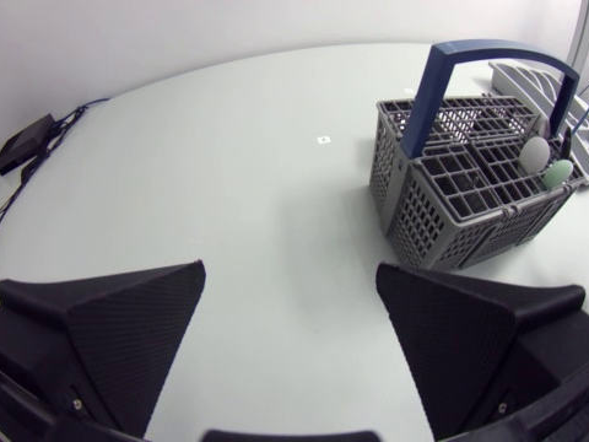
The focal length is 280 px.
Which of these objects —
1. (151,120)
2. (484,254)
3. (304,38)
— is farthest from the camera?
(304,38)

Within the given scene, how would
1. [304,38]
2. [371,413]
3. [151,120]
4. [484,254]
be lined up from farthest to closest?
[304,38], [151,120], [484,254], [371,413]

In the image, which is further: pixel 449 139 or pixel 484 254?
pixel 484 254

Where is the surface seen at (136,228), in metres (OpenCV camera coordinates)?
(-0.209, 0.014, 0.329)

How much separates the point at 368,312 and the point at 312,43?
2.125 feet

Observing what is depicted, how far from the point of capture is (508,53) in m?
0.125

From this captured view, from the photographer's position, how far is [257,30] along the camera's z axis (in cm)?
55.1

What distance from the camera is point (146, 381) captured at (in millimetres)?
62

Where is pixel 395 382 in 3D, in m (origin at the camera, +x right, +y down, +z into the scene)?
(0.091, 0.148, 0.211)

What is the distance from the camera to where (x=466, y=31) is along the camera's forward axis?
1.968 ft

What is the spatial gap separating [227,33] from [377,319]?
26.01 inches

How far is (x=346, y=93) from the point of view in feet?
1.523

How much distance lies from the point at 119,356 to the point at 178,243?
278 millimetres

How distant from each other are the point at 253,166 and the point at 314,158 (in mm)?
85

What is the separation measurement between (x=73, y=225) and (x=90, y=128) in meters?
0.311

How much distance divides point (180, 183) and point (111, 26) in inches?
19.35

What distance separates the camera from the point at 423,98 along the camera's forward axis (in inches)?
6.40

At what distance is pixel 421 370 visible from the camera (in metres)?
0.072

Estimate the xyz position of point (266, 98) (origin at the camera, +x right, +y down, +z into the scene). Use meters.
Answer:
(-0.050, -0.223, 0.473)

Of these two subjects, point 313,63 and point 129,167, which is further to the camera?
point 313,63

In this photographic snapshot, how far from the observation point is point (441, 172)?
0.189 metres

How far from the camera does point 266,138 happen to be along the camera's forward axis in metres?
0.406

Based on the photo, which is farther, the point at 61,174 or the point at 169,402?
the point at 61,174
